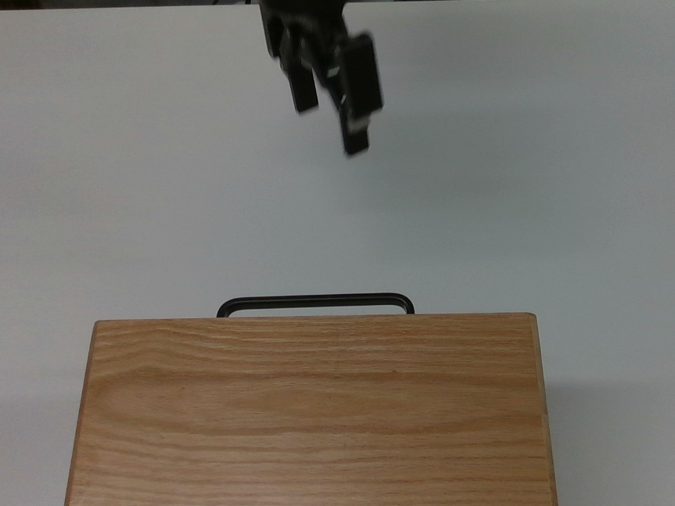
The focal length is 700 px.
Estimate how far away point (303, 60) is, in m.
0.566
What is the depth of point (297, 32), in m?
0.549
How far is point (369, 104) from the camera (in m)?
0.530
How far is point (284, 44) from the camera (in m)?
0.571
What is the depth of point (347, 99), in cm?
52.3
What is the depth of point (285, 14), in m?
0.506
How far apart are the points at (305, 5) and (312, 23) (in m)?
0.020
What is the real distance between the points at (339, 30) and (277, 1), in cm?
4.9
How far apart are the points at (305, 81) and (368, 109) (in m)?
0.118
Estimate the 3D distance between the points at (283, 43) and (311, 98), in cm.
7.4
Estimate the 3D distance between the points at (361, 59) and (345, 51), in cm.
1.5
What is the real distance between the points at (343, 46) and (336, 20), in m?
0.030
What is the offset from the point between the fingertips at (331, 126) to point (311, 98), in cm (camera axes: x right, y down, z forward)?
-2.0, -3.0, 2.5
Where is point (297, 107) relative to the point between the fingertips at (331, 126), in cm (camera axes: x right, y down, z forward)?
-3.3, -2.1, 2.1
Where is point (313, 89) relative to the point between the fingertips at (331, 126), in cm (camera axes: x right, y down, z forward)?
-1.8, -3.7, 2.0
